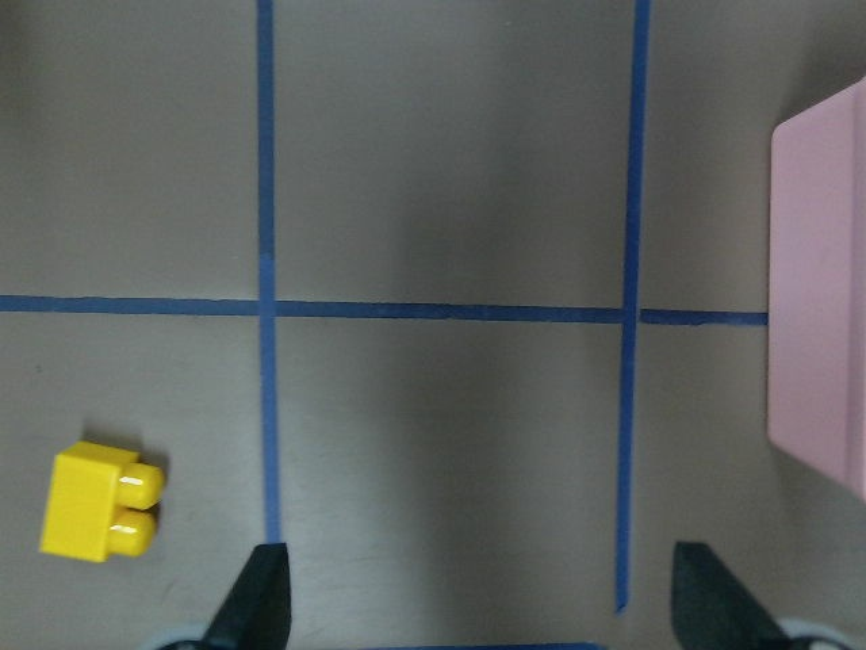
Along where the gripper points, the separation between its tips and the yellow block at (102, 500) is 21 cm.
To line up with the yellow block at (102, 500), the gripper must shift left.
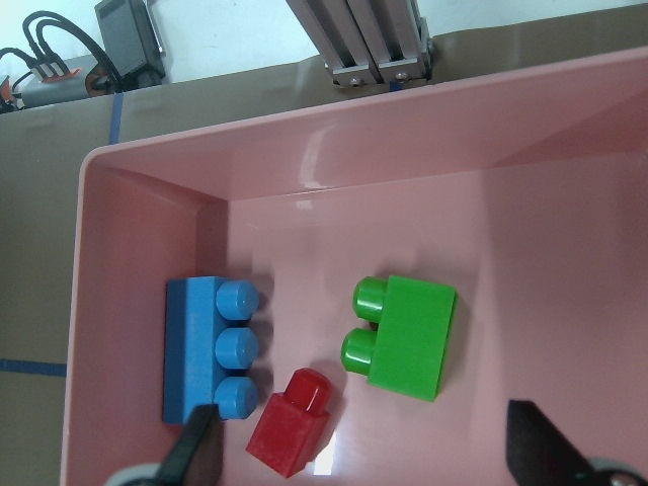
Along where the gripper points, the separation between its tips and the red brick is 11 cm.
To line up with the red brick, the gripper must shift left.
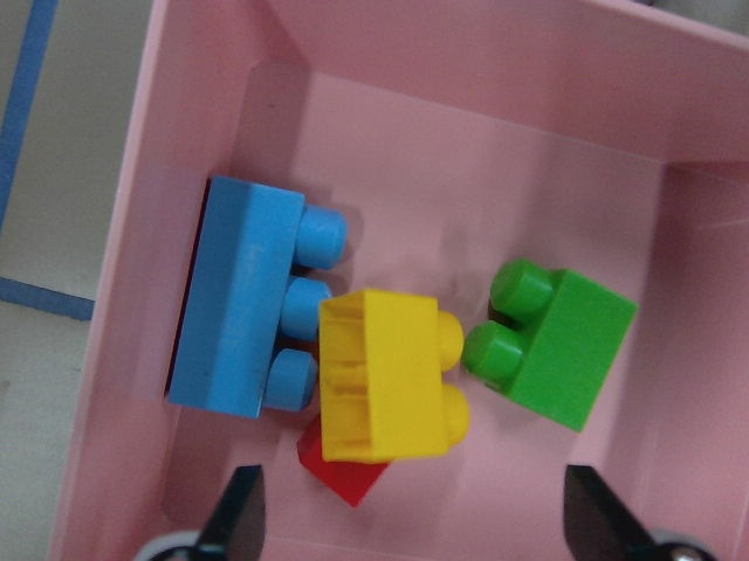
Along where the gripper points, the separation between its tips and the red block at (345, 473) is 7 cm.
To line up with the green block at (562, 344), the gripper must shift right.
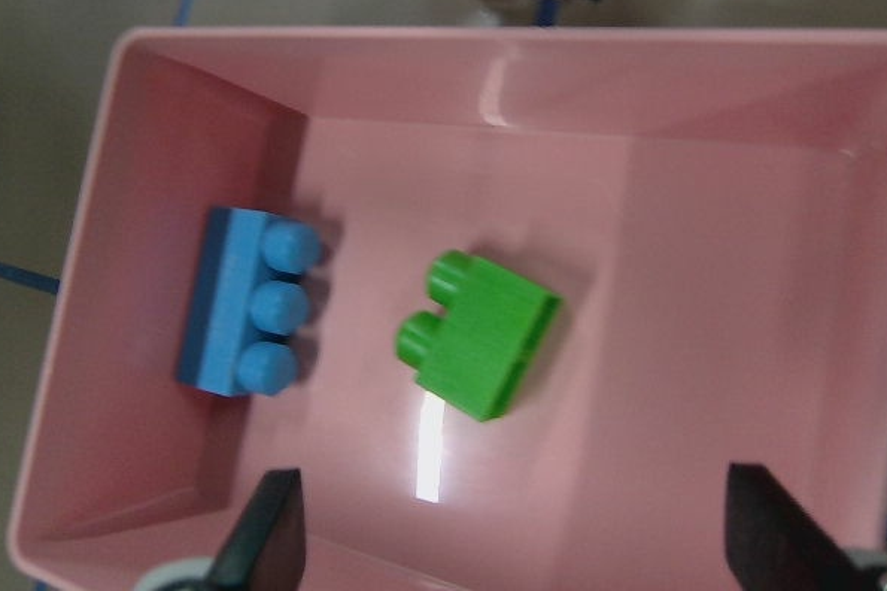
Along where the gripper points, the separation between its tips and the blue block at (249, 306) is 19 cm.
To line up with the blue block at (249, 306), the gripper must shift left.
